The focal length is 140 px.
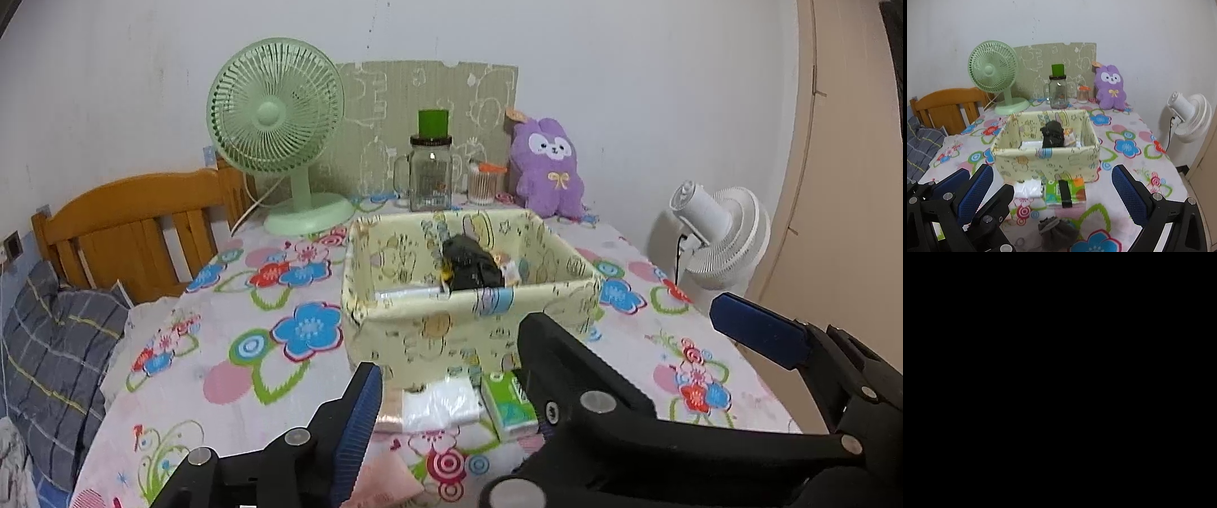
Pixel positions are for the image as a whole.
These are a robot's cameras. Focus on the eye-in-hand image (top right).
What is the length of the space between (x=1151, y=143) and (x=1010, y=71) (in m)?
0.533

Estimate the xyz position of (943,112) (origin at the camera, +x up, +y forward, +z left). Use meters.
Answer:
(0.093, 0.765, 0.846)

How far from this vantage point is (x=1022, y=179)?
0.865ft

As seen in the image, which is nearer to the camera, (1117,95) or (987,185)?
(987,185)

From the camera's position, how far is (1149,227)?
0.144ft

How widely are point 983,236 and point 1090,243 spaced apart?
7.33 inches

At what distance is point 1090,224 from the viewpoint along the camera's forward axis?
198 millimetres

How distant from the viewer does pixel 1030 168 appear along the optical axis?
24.8 cm

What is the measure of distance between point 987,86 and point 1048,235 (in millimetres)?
522

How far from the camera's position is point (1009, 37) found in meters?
0.574

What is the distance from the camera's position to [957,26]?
506mm

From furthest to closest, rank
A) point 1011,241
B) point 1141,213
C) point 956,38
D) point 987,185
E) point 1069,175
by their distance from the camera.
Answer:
point 956,38 > point 1069,175 > point 1011,241 > point 987,185 > point 1141,213

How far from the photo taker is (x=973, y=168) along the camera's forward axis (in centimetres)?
31.3

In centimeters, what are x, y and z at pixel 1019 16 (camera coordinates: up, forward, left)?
(52.5, 51.9, 19.5)

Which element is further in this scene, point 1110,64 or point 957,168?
point 1110,64

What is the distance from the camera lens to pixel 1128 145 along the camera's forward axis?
0.375 metres

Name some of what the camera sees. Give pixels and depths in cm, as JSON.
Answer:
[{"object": "dark pouch", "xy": [1058, 235], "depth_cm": 15.9}, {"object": "fabric bin", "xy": [1046, 160], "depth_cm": 23.9}]

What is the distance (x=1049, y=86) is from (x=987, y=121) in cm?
29.7
